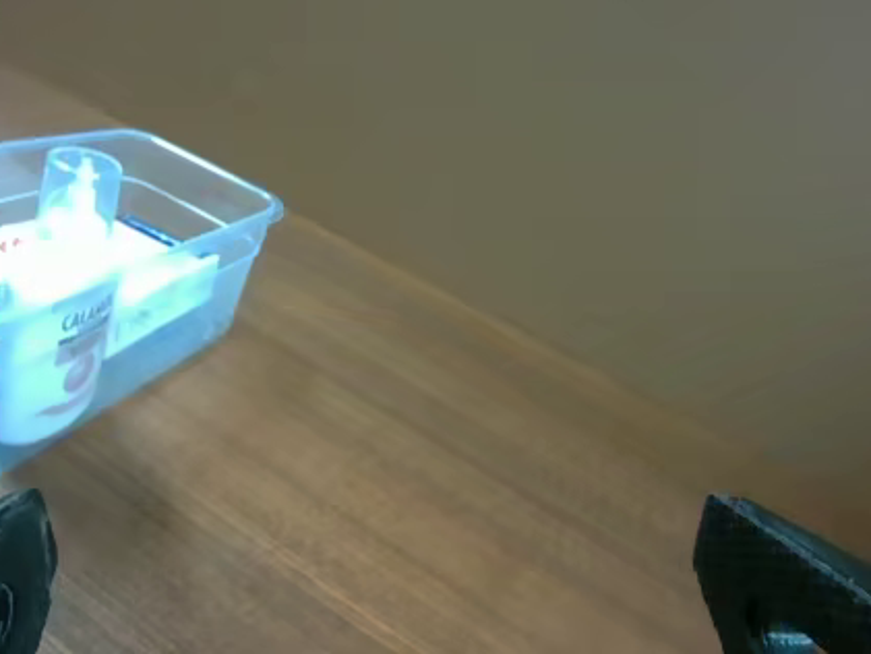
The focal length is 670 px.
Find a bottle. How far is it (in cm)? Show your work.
Location: (61, 272)
Edge pixels: (39, 440), (80, 149)
Size in the image = √((80 − 39)² + (440 − 149)²) = 294 px
Actual size ≈ 14.1 cm
Distance from the camera = focal length × actual size / size in the image = 670 × 14.1 / 294 = 32.1 cm
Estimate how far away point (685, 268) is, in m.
0.561
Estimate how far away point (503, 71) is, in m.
0.570
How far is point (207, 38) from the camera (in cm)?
67.6
